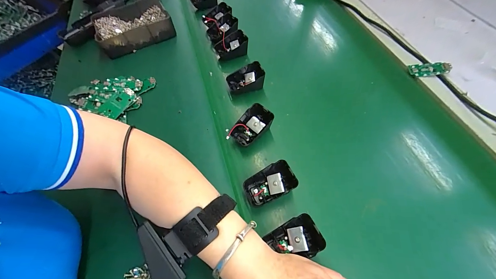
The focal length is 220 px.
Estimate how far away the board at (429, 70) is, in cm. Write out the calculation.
Edge pixels: (408, 71), (452, 67)
Physical size ≈ 8.7 cm
Size in the image = √((452 - 408)² + (71 - 67)²) = 44 px
Depth = focal length × physical size / size in the image = 220 × 8.7 / 44 = 43.5 cm
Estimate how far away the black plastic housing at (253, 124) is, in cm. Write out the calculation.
Edge pixels: (267, 109), (237, 143)
Physical size ≈ 7.4 cm
Size in the image = √((267 - 237)² + (143 - 109)²) = 45 px
Depth = focal length × physical size / size in the image = 220 × 7.4 / 45 = 36.2 cm
